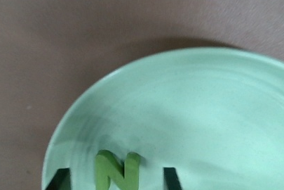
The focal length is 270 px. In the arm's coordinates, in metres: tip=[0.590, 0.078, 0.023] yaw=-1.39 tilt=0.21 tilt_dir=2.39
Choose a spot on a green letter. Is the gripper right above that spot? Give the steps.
Green letter: at (116, 174)
Spot straight below the gripper: (121, 166)
Gap right in the picture ≈ -0.004 m
Gap up in the picture ≈ -0.006 m
Picture right, in the arm's axes = (cos(yaw), sin(yaw)) = (cos(-1.39), sin(-1.39)) = (0.180, -0.984)
Picture up, in the arm's axes = (-sin(yaw), cos(yaw)) = (0.984, 0.180)
Move = gap right · picture right + gap up · picture up = -0.004 · (0.180, -0.984) + (-0.006) · (0.984, 0.180) = (-0.007, 0.003) m
Goal = tip + move = (0.590, 0.078) + (-0.007, 0.003) = (0.583, 0.081) m
Distance to move = √((-0.007)² + 0.003²) = 0.008 m
Lined up (within 0.02 m)? 0.008 < 0.02, so yes
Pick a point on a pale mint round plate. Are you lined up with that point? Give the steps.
Pale mint round plate: at (245, 123)
Spot straight below the gripper: (121, 166)
Gap right in the picture ≈ 0.076 m
Gap up in the picture ≈ 0.033 m
Picture right, in the arm's axes = (cos(yaw), sin(yaw)) = (cos(-1.39), sin(-1.39)) = (0.180, -0.984)
Picture up, in the arm's axes = (-sin(yaw), cos(yaw)) = (0.984, 0.180)
Move = gap right · picture right + gap up · picture up = 0.076 · (0.180, -0.984) + 0.033 · (0.984, 0.180) = (0.046, -0.069) m
Goal = tip + move = (0.590, 0.078) + (0.046, -0.069) = (0.636, 0.009) m
Distance to move = √(0.046² + (-0.069)²) = 0.083 m
Lined up (within 0.02 m)? 0.083 ≥ 0.02, so no
